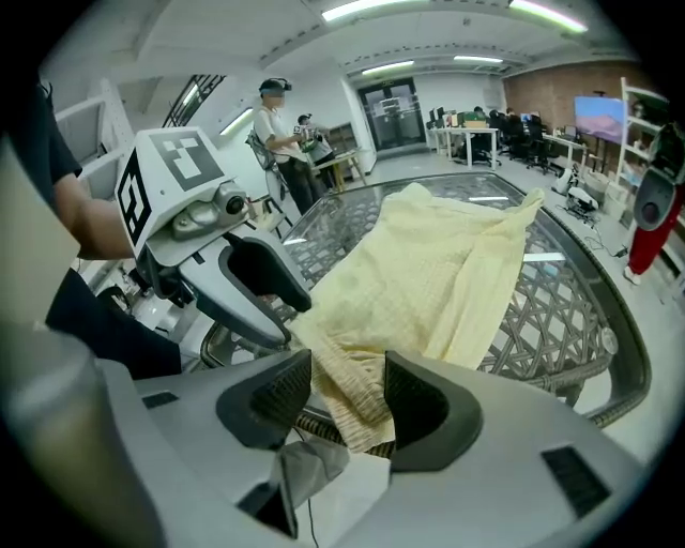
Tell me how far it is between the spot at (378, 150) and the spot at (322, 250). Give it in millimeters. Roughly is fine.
6037mm
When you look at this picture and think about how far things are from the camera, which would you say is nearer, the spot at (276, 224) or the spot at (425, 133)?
the spot at (276, 224)
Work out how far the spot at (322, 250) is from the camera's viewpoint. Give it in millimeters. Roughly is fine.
331mm
